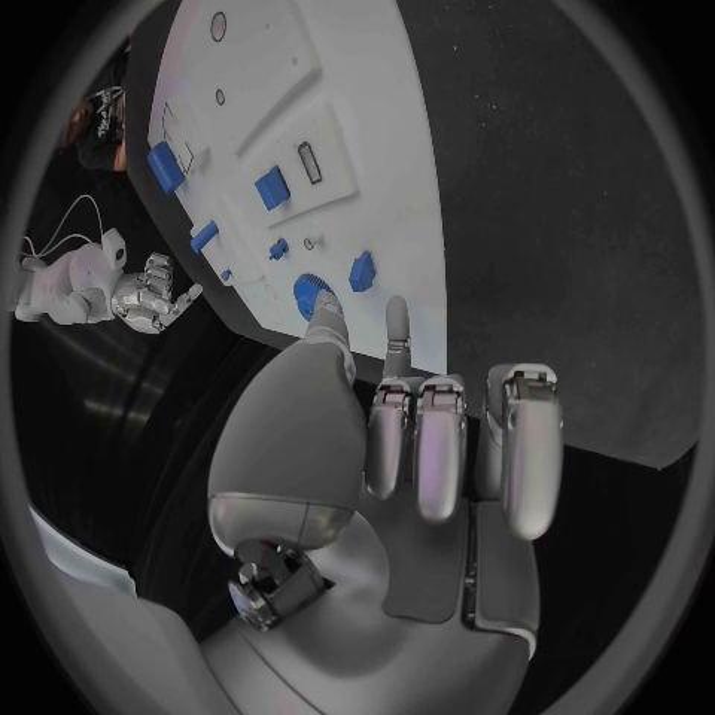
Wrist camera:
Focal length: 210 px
How far does the camera sit from point (508,337)?
A: 7.8 centimeters
B: 13.5 centimeters
C: 23.1 centimeters
B
I'd like the distance from the camera to the gear at pixel (309,292).
A: 20.7 centimeters
B: 38.5 centimeters
C: 71.6 centimeters
D: 133.3 centimeters
A
distance camera point (510,198)
A: 4.3 centimeters
B: 14.4 centimeters
C: 7.8 centimeters
D: 2.3 centimeters
C
From point (218,298), how far is the gear at pixel (309,292)?
A: 46.3 centimeters
B: 24.3 centimeters
C: 6.7 centimeters
D: 12.8 centimeters
A
For this image, determine the depth of point (352,157).
A: 10.3 centimeters
B: 5.5 centimeters
A
Let me know the depth of point (474,280).
A: 20.8 centimeters
B: 12.4 centimeters
B
